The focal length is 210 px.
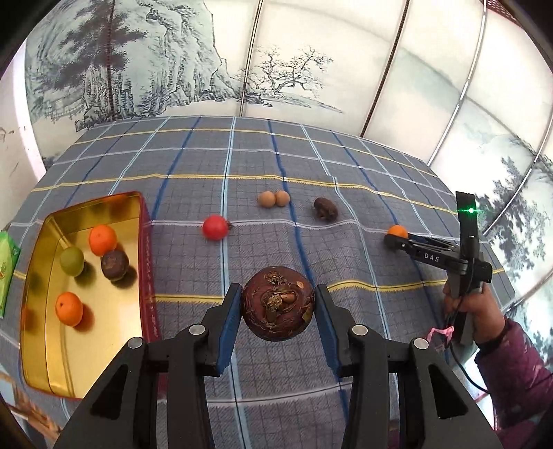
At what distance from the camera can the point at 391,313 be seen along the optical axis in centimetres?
24.0

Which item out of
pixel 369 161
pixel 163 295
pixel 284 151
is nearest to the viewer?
pixel 163 295

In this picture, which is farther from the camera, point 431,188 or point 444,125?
point 444,125

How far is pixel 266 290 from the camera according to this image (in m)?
0.109

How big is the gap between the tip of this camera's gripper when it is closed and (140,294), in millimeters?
121

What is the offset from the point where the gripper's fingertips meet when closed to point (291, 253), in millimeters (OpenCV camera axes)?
(18, -10, 140)

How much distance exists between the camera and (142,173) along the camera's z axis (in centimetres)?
32.7

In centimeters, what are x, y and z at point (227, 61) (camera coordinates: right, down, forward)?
(-16.2, -56.8, 51.4)

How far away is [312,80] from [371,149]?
1.057 feet

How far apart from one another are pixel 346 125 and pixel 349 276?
0.727m

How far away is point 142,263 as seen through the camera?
173mm

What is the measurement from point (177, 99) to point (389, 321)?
2.723 feet

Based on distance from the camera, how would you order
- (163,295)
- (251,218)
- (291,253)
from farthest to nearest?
(251,218)
(291,253)
(163,295)

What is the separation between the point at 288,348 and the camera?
0.194m

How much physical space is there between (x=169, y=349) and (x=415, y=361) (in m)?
0.094

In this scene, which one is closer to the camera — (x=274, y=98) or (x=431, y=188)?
(x=431, y=188)

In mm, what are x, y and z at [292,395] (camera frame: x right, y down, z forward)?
(14, 154, 160)

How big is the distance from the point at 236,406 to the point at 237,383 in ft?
0.080

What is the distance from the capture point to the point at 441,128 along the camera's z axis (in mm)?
729

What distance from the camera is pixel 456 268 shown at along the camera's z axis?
0.190 metres

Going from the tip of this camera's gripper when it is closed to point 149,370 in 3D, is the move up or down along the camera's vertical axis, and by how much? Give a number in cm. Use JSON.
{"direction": "down", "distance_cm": 1.8}

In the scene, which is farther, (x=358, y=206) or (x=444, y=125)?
(x=444, y=125)

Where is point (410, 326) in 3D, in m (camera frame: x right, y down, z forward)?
(0.181, 0.126, 0.229)

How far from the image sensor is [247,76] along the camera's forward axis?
0.575 metres

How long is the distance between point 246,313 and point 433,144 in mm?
1189

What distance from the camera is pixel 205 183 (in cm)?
33.6

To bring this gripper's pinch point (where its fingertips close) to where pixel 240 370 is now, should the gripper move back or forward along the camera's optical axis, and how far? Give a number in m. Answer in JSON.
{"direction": "forward", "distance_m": 0.041}
